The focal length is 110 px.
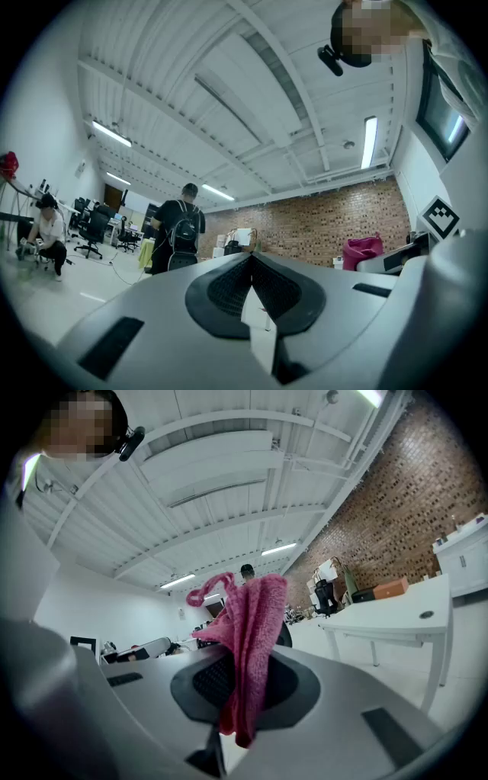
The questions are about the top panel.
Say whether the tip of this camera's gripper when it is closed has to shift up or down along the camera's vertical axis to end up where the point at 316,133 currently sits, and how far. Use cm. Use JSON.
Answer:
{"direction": "up", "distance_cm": 107.1}

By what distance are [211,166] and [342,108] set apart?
10.126 ft

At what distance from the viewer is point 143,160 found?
2.858 m

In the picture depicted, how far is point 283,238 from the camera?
2897 millimetres

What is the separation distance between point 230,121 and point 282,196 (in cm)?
249.4

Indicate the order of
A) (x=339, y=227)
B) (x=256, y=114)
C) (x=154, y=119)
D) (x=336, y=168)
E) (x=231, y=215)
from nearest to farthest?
(x=256, y=114)
(x=154, y=119)
(x=339, y=227)
(x=336, y=168)
(x=231, y=215)

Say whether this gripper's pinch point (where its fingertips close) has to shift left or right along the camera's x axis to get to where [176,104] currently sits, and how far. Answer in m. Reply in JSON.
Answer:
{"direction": "left", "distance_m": 1.230}

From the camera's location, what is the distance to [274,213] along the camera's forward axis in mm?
3396

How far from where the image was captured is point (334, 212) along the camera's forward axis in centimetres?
233.8

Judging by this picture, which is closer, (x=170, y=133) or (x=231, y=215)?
(x=170, y=133)

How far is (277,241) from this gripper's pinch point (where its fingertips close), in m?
3.188

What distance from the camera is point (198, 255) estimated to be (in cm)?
488.6

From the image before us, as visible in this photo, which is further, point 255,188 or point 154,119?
point 255,188

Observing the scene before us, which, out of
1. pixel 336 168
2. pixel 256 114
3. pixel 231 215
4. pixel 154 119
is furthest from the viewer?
pixel 231 215

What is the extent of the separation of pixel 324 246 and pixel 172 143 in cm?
421.8

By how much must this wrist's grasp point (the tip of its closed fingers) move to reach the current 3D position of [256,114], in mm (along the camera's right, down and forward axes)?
(104, -1140, 1243)

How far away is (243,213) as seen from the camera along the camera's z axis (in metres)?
4.193

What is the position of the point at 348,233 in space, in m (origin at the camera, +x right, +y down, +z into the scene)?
(2.153, 0.831, 1.963)

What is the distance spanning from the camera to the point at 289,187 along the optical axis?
3.556 m

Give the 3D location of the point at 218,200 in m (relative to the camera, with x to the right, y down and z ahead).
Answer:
(-1.365, 0.226, 5.207)

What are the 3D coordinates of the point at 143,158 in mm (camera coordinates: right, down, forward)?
(-3304, -1144, 2800)

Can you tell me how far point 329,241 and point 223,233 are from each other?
364.1 centimetres

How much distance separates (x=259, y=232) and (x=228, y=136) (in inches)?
107.78

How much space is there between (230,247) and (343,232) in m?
2.658

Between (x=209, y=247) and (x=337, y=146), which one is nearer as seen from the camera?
(x=337, y=146)

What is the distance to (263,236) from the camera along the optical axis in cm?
328.5

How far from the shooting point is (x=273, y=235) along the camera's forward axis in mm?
3102
